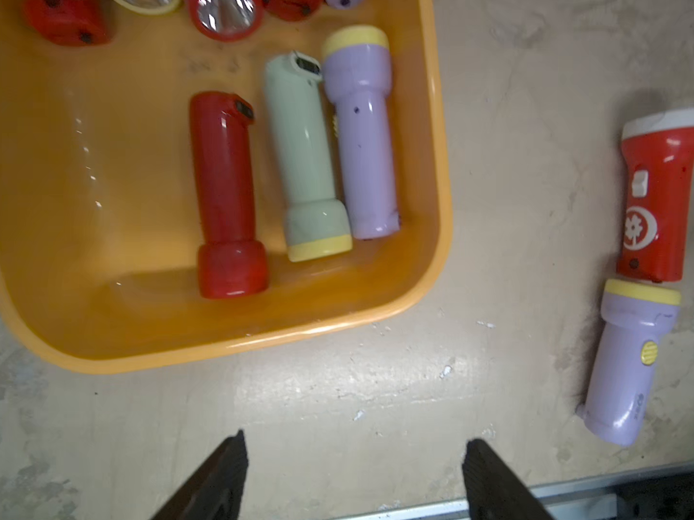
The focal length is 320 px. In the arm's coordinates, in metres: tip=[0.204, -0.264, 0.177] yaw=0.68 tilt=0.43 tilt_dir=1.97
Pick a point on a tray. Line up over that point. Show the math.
Tray: at (441, 194)
Where the gripper would land: (333, 333)
Error right in the image ≈ 0.060 m
Error up in the image ≈ 0.089 m
Image right, in the arm's axes = (cos(yaw), sin(yaw)) = (cos(0.68), sin(0.68)) = (0.778, 0.629)
Image up, in the arm's axes = (-sin(yaw), cos(yaw)) = (-0.629, 0.778)
Move = error right × image right + error up × image up = 0.060 × (0.778, 0.629) + 0.089 × (-0.629, 0.778) = (-0.009, 0.107) m
Target = tip + move = (0.204, -0.264) + (-0.009, 0.107) = (0.195, -0.157) m
Length of the move = √((-0.009)² + 0.107²) = 0.107 m
Lined up before moving (within 0.02 m)? 0.107 ≥ 0.02, so no
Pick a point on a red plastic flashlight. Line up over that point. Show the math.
Red plastic flashlight: at (226, 194)
Where the gripper would land: (333, 333)
Error right in the image ≈ -0.069 m
Error up in the image ≈ 0.093 m
Image right, in the arm's axes = (cos(yaw), sin(yaw)) = (cos(0.68), sin(0.68)) = (0.778, 0.629)
Image up, in the arm's axes = (-sin(yaw), cos(yaw)) = (-0.629, 0.778)
Move = error right × image right + error up × image up = -0.069 × (0.778, 0.629) + 0.093 × (-0.629, 0.778) = (-0.112, 0.029) m
Target = tip + move = (0.204, -0.264) + (-0.112, 0.029) = (0.092, -0.235) m
Length of the move = √((-0.112)² + 0.029²) = 0.116 m
Lined up before moving (within 0.02 m)? 0.116 ≥ 0.02, so no
